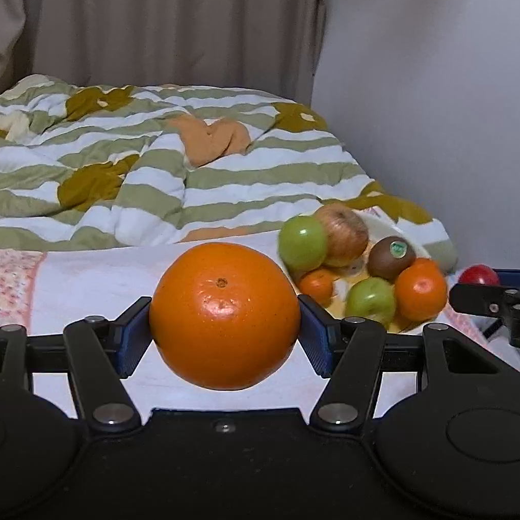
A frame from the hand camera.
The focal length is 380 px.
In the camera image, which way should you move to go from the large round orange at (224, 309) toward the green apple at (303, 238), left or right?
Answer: Right.
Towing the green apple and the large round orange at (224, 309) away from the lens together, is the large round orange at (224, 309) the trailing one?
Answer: Yes.
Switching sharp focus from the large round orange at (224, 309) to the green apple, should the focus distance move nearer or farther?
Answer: Farther.
